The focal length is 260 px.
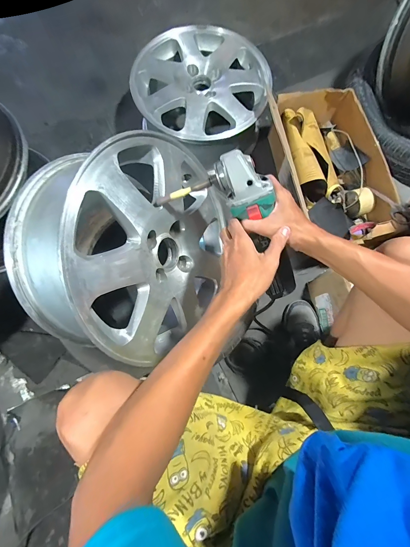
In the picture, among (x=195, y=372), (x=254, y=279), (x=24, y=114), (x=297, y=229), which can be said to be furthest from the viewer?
(x=24, y=114)

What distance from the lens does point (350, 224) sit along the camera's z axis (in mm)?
780

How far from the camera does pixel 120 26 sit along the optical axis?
3.397 ft

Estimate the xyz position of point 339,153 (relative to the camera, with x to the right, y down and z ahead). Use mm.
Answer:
(455, -405, 875)

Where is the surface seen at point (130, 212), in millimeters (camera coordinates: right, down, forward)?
(-115, -93, 395)

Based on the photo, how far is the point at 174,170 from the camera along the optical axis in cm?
48.1

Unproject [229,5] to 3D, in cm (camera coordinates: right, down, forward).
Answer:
(11.2, -121.8, 117.4)

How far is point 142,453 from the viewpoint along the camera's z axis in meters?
0.24

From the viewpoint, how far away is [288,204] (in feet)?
1.36

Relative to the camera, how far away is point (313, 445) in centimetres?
25.2

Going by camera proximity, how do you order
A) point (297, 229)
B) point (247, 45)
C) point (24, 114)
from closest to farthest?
point (297, 229) < point (247, 45) < point (24, 114)

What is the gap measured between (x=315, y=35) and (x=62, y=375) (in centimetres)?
157.1

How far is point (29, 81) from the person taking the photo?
1022mm

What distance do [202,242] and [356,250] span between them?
0.36m

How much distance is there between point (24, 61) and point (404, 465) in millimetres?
1530

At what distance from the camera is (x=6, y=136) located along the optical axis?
1.999ft

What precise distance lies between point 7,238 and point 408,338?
640 mm

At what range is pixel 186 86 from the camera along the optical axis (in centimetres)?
76.6

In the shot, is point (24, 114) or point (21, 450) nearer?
point (21, 450)

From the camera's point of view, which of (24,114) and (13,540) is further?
(24,114)

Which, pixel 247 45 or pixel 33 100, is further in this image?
pixel 33 100

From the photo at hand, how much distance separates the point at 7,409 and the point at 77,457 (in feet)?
2.01

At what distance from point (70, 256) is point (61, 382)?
1.942 ft
